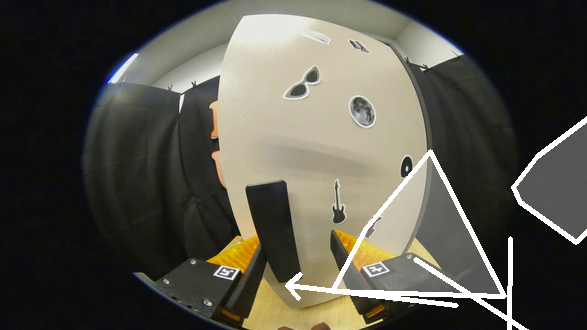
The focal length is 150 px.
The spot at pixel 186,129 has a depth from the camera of 802 millimeters.
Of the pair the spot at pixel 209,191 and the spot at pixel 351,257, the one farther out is the spot at pixel 209,191.
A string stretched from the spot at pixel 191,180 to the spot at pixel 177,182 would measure 107 millimeters.
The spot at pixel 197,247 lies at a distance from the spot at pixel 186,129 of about 968 millimeters.
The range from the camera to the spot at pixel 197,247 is 760 millimeters.
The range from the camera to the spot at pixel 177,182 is 759 millimeters.
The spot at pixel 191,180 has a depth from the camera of 833 millimeters.
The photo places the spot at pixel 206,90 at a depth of 771 millimeters.
